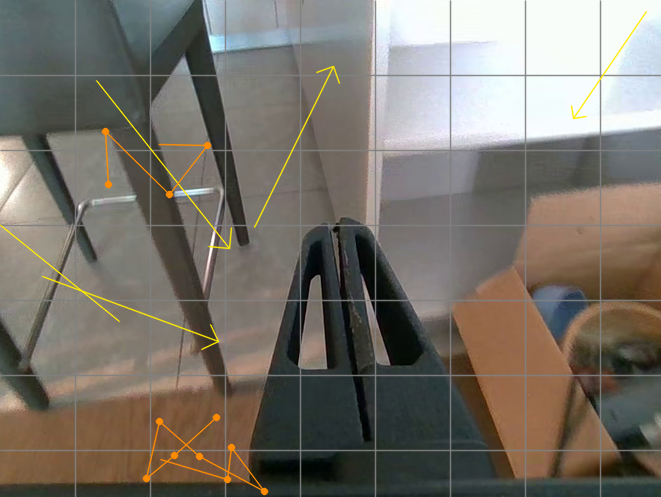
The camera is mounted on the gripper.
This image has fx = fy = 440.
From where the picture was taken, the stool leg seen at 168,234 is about fifty-six centimetres away.
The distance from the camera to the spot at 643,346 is sixty-nine centimetres.
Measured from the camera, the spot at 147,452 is seventy-two centimetres away.
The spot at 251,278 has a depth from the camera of one hundred one centimetres.
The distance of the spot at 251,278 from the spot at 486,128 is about sixty-three centimetres.
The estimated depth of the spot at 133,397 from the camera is eighty centimetres.
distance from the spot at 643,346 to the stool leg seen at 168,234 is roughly seventy-one centimetres
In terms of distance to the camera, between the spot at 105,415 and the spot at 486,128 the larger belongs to the spot at 105,415.
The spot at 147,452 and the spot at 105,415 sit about twelve centimetres from each other.
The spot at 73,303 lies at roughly ninety-seven centimetres from the camera.
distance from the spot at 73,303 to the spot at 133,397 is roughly thirty-two centimetres
